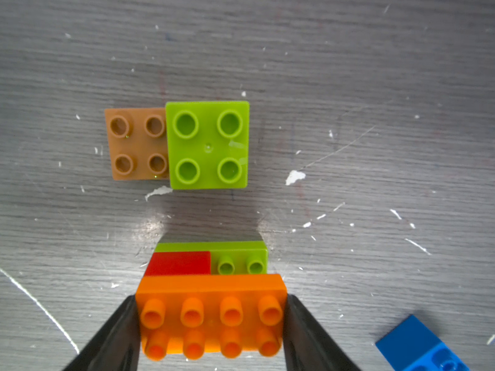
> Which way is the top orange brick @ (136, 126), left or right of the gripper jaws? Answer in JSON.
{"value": "left"}
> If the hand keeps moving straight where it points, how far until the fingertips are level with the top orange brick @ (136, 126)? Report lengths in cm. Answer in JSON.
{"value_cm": 3.2}
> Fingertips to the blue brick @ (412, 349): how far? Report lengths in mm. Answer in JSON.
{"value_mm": 127}
